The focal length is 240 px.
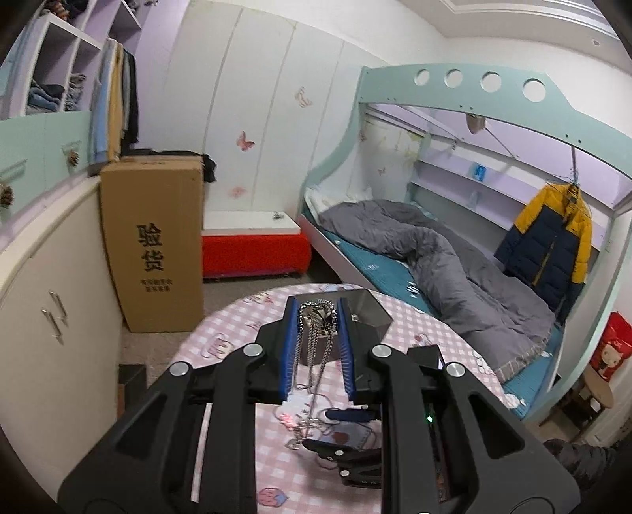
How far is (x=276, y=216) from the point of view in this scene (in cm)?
170.8

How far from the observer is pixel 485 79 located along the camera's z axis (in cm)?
79.1

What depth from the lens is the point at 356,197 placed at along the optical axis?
2.047 m

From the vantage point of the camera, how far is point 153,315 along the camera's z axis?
958 mm

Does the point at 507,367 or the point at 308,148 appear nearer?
the point at 507,367

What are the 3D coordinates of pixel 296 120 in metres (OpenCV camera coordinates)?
(-0.148, -0.861, 1.552)

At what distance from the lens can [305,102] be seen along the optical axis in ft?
4.958

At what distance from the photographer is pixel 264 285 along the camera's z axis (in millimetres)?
1605

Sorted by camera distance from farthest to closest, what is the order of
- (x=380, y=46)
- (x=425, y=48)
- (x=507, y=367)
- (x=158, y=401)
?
(x=425, y=48) → (x=380, y=46) → (x=507, y=367) → (x=158, y=401)

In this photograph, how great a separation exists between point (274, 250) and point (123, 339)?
107.7 cm

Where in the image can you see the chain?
(316, 356)

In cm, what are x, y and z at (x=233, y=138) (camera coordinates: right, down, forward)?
(-55.1, -68.7, 142.6)

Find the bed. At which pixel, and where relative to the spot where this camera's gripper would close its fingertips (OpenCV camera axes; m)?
(433, 253), offset (0.607, 0.014, 1.048)

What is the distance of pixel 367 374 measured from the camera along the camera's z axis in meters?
0.069

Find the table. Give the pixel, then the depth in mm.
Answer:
[236,315], 388 mm

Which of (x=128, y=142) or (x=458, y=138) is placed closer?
(x=128, y=142)

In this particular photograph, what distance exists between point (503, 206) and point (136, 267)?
2331 mm

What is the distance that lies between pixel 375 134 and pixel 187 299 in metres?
1.826

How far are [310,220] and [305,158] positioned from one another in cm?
46.4

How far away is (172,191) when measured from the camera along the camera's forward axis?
2.561 ft
